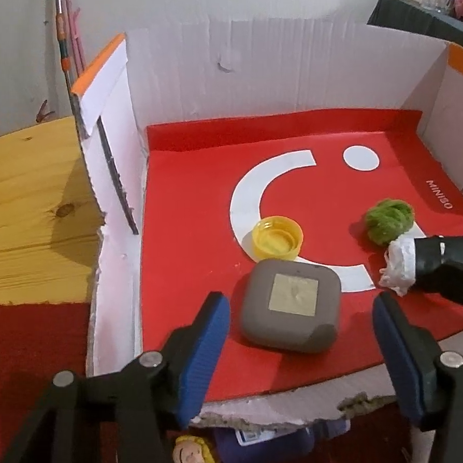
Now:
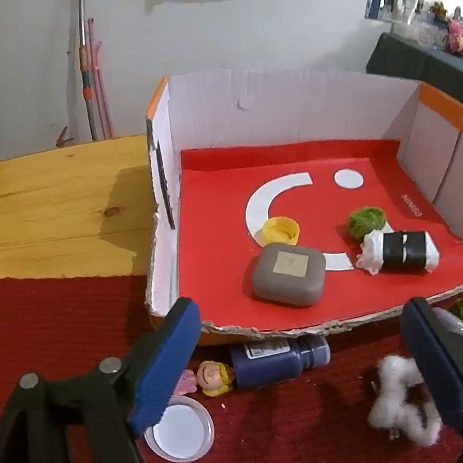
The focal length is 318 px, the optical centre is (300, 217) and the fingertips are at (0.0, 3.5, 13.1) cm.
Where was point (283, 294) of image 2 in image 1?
[284, 340]
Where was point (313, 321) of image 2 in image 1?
[326, 374]
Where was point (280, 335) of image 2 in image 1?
[282, 425]
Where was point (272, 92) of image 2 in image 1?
[263, 48]
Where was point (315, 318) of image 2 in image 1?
[329, 370]
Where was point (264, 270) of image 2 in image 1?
[257, 306]
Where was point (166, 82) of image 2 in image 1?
[121, 39]
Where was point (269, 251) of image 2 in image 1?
[262, 273]
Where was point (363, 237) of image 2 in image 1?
[388, 245]
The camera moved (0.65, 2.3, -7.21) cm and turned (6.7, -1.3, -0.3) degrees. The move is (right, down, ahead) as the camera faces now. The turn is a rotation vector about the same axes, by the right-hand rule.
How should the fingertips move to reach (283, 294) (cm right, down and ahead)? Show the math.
Same point in image 1: (284, 340)
Lens distortion: small
Without the rotation = (284, 340) rotated by (-6.7, 1.3, 0.3) degrees = (290, 385)
Shift in y = 385 - 294 = 91 px
Pixels from centre = 385 - 217 = 168 px
Depth = (focal length · move down - pixels from centre · move ahead) / shift = (318 · 2.3 - 168 · (-7.21)) / 91 = (731.4 - (-1211.28)) / 91 = 1942.68 / 91 = 21.3 cm
Right of the camera ≈ -1.2 cm
Down from the camera ≈ 5.3 cm
From the fingertips = (right, down, depth) - fingertips = (-1.2, 5.3, 21.3) - (0.0, 3.5, 13.1) = (-1.2, 1.8, 8.2) cm
If I closed now, would that point be between the fingertips? no
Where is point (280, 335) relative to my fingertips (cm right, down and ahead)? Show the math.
Same point in image 1: (282, 425)
Lens distortion: too large to triangulate
Depth by eye ≈ 15.8 cm
Right of the camera ≈ -1.1 cm
Down from the camera ≈ 6.2 cm
From the fingertips = (right, down, depth) - fingertips = (-1.1, 6.2, 15.8) - (0.0, 3.5, 13.1) = (-1.1, 2.7, 2.7) cm
If I closed now, would that point be between the fingertips? no
